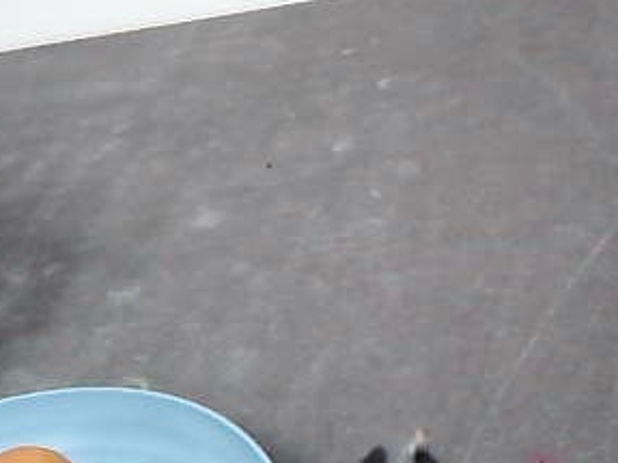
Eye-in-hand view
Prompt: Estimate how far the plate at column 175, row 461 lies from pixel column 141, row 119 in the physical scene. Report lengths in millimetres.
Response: 342

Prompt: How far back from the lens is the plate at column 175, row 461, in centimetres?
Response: 31.6

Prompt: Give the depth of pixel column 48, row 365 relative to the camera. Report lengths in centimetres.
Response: 40.3

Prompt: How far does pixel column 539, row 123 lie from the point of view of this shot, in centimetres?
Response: 48.5

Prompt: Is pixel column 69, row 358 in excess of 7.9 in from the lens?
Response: Yes.

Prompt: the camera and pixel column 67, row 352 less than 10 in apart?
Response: No.

